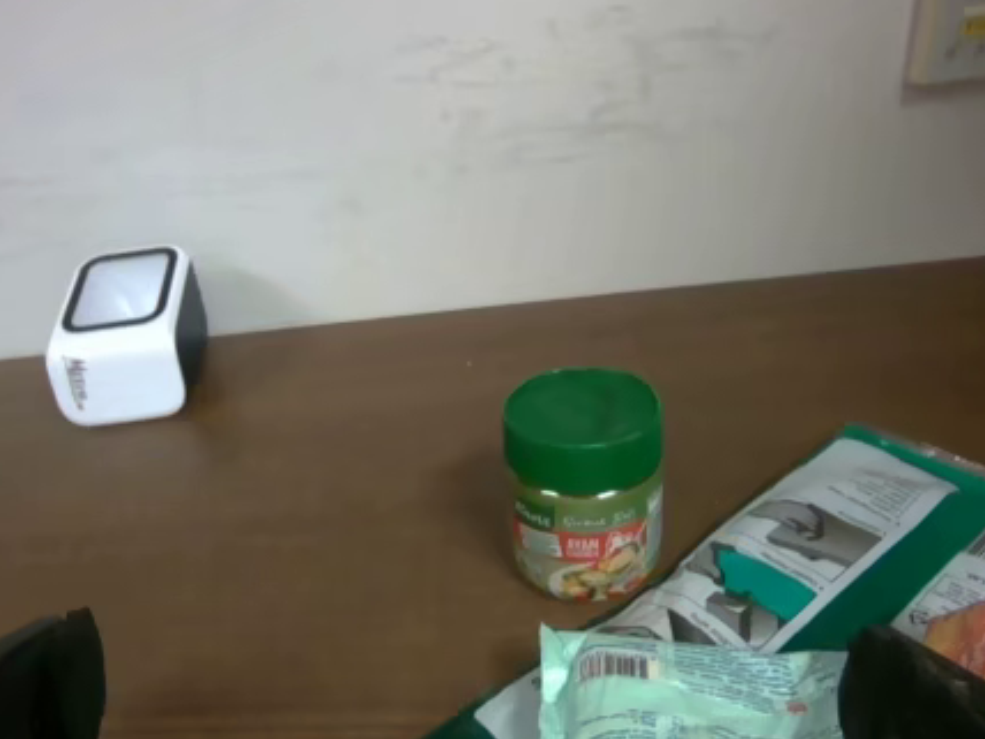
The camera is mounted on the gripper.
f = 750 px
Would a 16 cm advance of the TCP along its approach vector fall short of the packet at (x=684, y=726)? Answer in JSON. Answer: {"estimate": false}
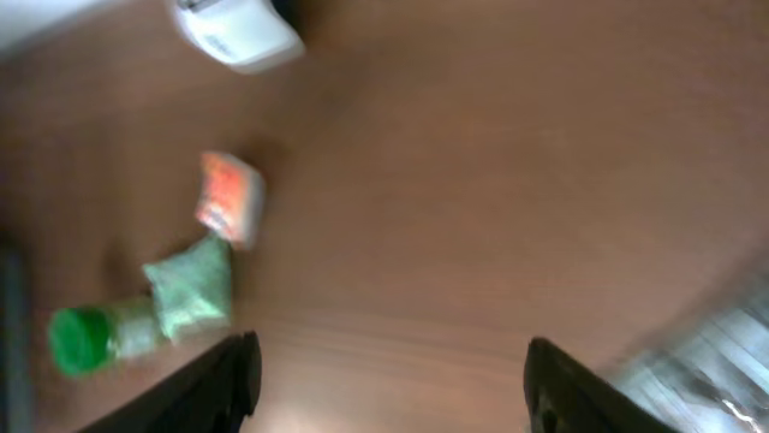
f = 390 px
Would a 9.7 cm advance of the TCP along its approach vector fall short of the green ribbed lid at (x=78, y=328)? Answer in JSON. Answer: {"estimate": true}
